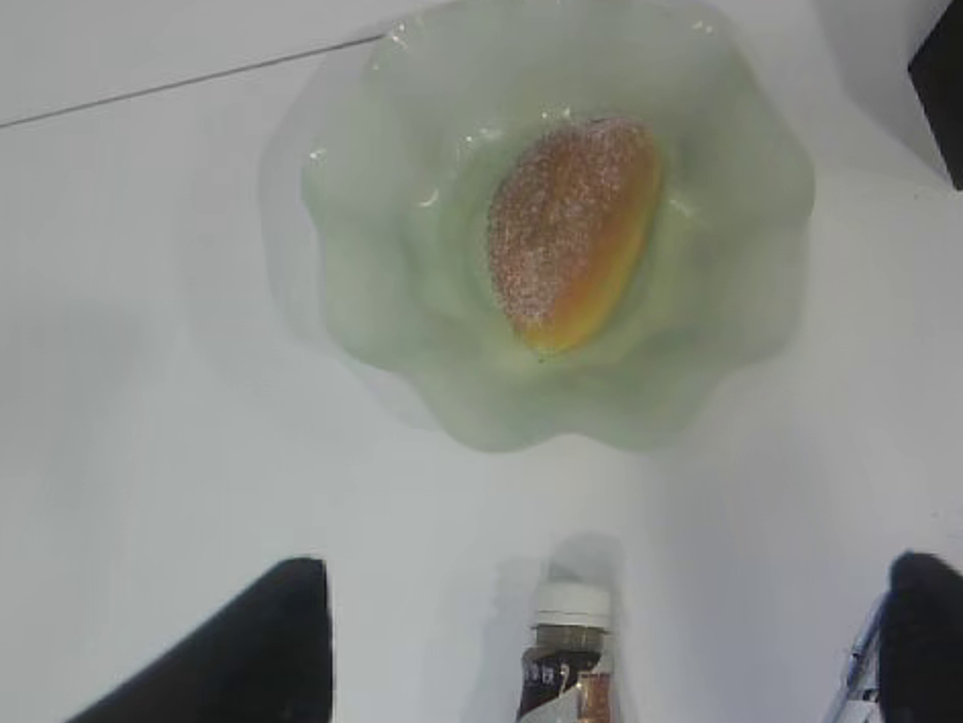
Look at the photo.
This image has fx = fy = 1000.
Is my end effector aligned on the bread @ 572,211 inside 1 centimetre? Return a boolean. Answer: false
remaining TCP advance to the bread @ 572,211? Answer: About 30.7 centimetres, forward only.
